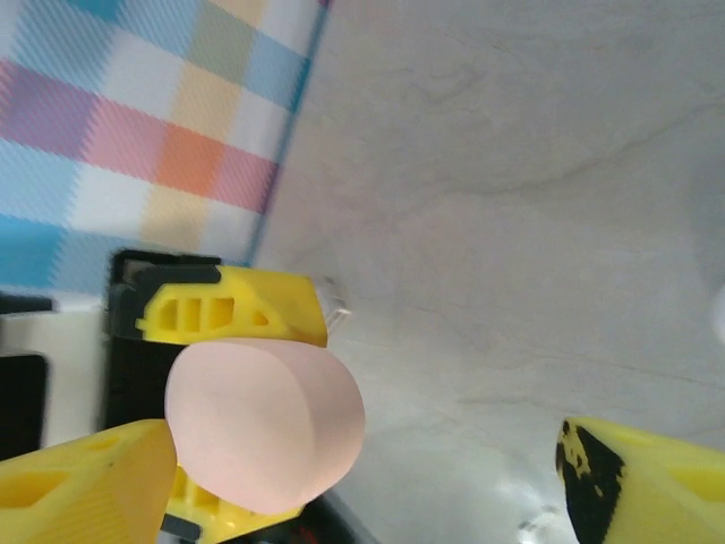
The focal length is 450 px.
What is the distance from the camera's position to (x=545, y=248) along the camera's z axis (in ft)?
1.173

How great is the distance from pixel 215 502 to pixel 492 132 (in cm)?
38.4

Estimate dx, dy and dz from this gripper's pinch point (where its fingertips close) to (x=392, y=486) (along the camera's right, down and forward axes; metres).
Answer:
(0.033, 0.172, 0.339)

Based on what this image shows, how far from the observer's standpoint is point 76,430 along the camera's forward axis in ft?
0.534

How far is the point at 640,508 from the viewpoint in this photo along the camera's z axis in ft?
0.217

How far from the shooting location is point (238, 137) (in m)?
0.688

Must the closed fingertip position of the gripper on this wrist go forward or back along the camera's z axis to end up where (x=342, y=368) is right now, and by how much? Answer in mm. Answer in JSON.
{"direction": "forward", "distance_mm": 20}

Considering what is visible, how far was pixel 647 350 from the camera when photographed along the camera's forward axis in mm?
294

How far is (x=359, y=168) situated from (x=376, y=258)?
124 millimetres

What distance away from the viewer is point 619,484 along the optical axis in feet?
0.234

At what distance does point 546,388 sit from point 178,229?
550mm

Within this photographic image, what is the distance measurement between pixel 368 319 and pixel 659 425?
0.282 metres

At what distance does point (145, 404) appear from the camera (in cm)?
16.9

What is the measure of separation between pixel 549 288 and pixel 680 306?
3.41 inches

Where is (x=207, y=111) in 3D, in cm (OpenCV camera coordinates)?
(-21.8, -23.7, 64.8)

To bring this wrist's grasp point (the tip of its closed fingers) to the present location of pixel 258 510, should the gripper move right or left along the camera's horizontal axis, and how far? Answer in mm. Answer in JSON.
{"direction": "left", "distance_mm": 25}

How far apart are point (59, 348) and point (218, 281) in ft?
0.244

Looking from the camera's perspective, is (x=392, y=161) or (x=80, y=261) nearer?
(x=392, y=161)

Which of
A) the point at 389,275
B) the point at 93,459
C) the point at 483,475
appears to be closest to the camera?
the point at 93,459

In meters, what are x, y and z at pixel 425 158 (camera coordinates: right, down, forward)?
(0.072, -0.122, 0.470)

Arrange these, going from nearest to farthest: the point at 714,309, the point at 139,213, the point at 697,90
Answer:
the point at 714,309 → the point at 697,90 → the point at 139,213

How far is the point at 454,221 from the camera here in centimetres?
42.8

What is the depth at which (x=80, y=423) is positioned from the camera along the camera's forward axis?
164 mm

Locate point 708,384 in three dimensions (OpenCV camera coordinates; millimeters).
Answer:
(214, 68, 269)

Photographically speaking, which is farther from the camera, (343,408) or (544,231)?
(544,231)

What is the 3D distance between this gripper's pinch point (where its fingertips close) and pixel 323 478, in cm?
1.7

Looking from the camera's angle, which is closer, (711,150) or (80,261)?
(711,150)
